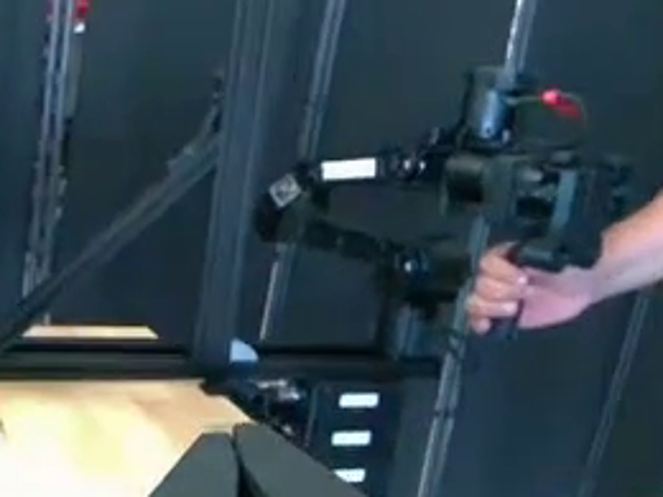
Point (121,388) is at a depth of 72.6 centimetres.
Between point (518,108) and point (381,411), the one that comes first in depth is point (518,108).
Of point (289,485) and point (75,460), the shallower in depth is point (289,485).
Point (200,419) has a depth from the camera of 69.0 centimetres.
